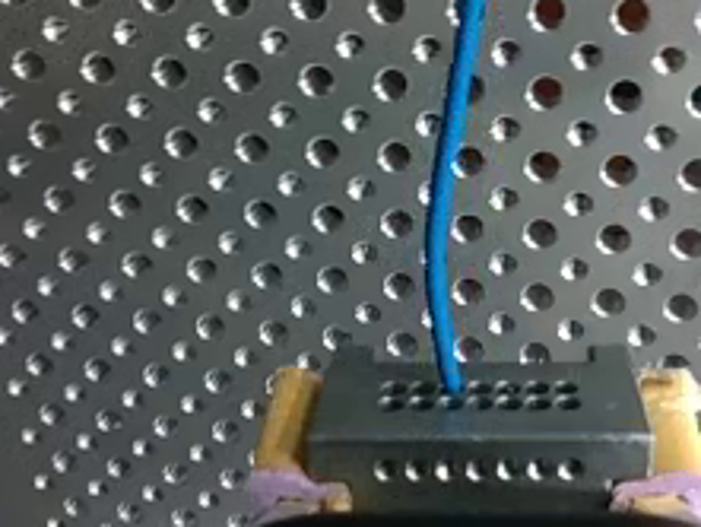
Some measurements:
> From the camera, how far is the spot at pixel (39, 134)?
28 centimetres
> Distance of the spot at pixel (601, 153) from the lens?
24 centimetres
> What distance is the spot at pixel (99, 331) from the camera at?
31 centimetres
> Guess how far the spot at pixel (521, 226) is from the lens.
25 centimetres
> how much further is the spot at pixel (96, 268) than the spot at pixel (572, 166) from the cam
5 centimetres
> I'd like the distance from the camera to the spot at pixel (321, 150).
26 centimetres
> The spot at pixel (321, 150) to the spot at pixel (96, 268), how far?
8 centimetres
